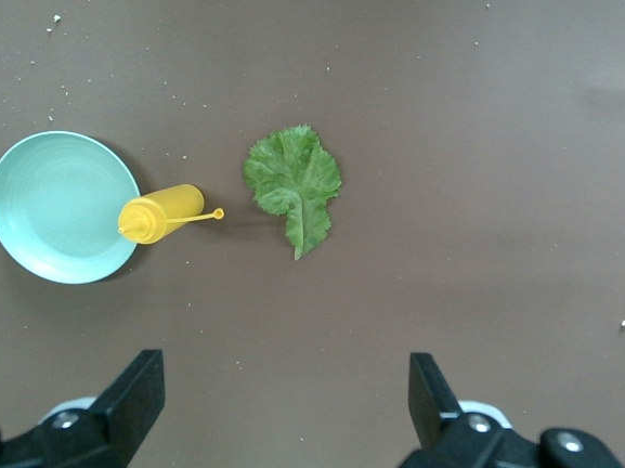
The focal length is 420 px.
[request] To keep the leaf from colliding with the yellow squeeze bottle at [155, 213], which sideways direction in the image should it not be moved, left or right?
[reply] left
[request] To slide the yellow squeeze bottle at [155, 213] away from the leaf, which way do I push it, left or right, from the camera's view?
[reply] left
